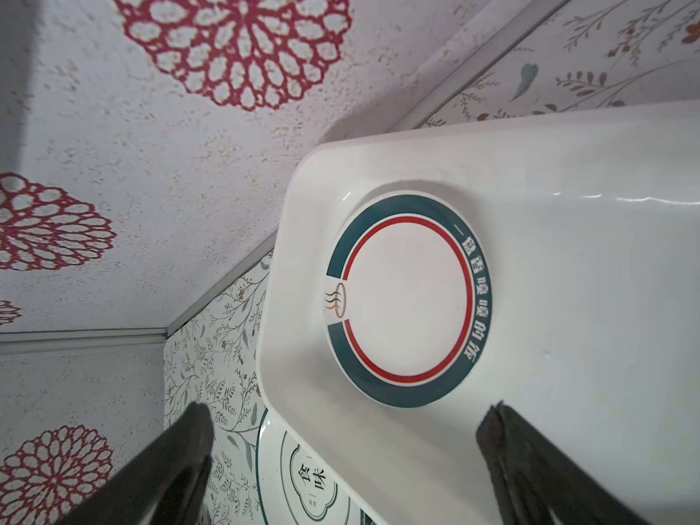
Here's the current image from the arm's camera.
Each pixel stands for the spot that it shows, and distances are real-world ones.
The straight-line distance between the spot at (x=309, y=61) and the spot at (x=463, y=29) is 5.9 inches.
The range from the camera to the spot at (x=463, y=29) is 10.7 inches.
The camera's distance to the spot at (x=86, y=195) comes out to 13.2 inches.
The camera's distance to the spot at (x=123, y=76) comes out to 9.4 inches.
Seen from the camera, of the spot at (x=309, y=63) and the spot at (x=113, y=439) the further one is the spot at (x=113, y=439).
